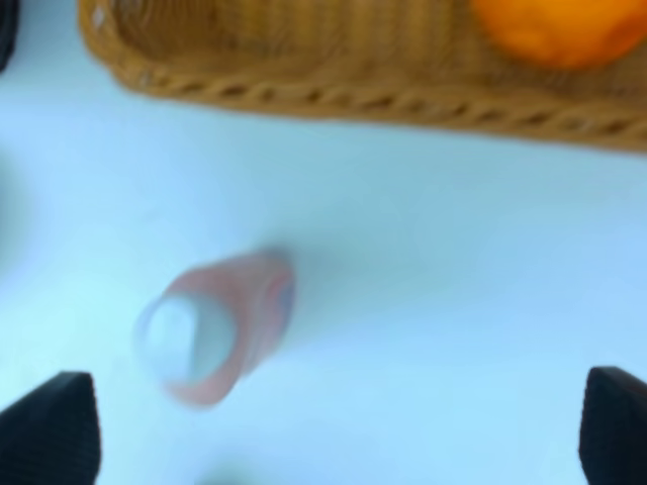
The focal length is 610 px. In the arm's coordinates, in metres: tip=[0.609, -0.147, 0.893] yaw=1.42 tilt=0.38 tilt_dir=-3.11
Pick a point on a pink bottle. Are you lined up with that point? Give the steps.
Pink bottle: at (216, 322)
Going straight down, the gripper lands at: (355, 307)
Gap right in the image ≈ -0.041 m
Gap up in the image ≈ 0.007 m (measured in the arm's xy plane; from this camera angle, the point appears below the landing spot)
Image right, in the arm's axes = (cos(yaw), sin(yaw)) = (cos(1.42), sin(1.42)) = (0.150, 0.989)
Image up, in the arm's axes = (-sin(yaw), cos(yaw)) = (-0.989, 0.150)
Move = gap right * image right + gap up * image up = -0.041 * (0.150, 0.989) + 0.007 * (-0.989, 0.150) = (-0.013, -0.039) m
New position = tip + move = (0.609, -0.147) + (-0.013, -0.039) = (0.596, -0.186) m
Length of the move = sqrt((-0.013)^2 + (-0.039)^2) = 0.041 m
Lined up (within 0.02 m)? 0.041 >= 0.02, so no
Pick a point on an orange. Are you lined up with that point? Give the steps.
Orange: at (564, 34)
Going straight down, the gripper lands at: (355, 307)
Gap right in the image ≈ 0.072 m
Gap up in the image ≈ 0.102 m
Image right, in the arm's axes = (cos(yaw), sin(yaw)) = (cos(1.42), sin(1.42)) = (0.150, 0.989)
Image up, in the arm's axes = (-sin(yaw), cos(yaw)) = (-0.989, 0.150)
Move = gap right * image right + gap up * image up = 0.072 * (0.150, 0.989) + 0.102 * (-0.989, 0.150) = (-0.090, 0.087) m
New position = tip + move = (0.609, -0.147) + (-0.090, 0.087) = (0.519, -0.060) m
Length of the move = sqrt((-0.090)^2 + 0.087^2) = 0.125 m
Lined up (within 0.02 m)? 0.125 >= 0.02, so no
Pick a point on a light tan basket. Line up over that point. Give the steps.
Light tan basket: at (396, 61)
Going straight down, the gripper lands at: (355, 307)
Gap right in the image ≈ 0.018 m
Gap up in the image ≈ 0.109 m
Image right, in the arm's axes = (cos(yaw), sin(yaw)) = (cos(1.42), sin(1.42)) = (0.150, 0.989)
Image up, in the arm's axes = (-sin(yaw), cos(yaw)) = (-0.989, 0.150)
Move = gap right * image right + gap up * image up = 0.018 * (0.150, 0.989) + 0.109 * (-0.989, 0.150) = (-0.105, 0.034) m
New position = tip + move = (0.609, -0.147) + (-0.105, 0.034) = (0.504, -0.113) m
Length of the move = sqrt((-0.105)^2 + 0.034^2) = 0.110 m
Lined up before the move (within 0.02 m)? 0.110 >= 0.02, so no
